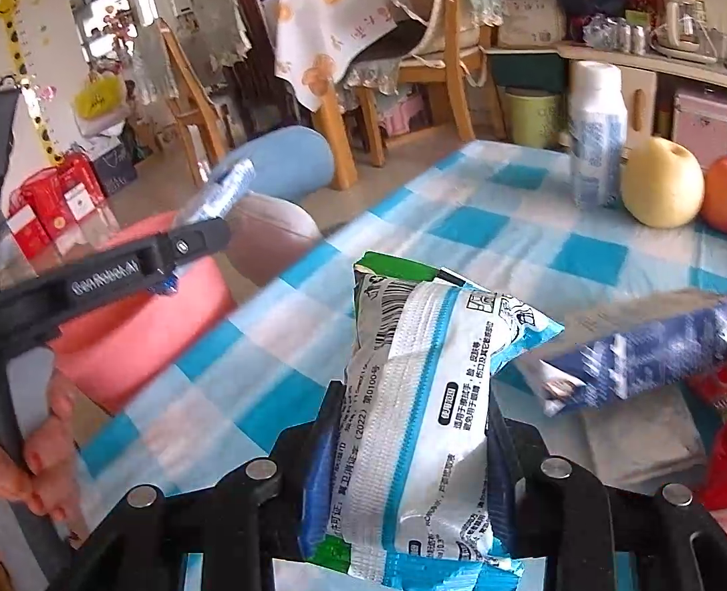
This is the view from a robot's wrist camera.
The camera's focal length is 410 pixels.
Point to the pink bucket. Not visible? Then just say 'N/A'.
column 135, row 333

closest to cam between the surface at column 334, row 19 and the checked tablecloth at column 482, row 226? Not visible? Then just say 'N/A'.
The checked tablecloth at column 482, row 226.

Find the bottle and give the pixel. Not visible? Then just say 'N/A'.
column 599, row 146

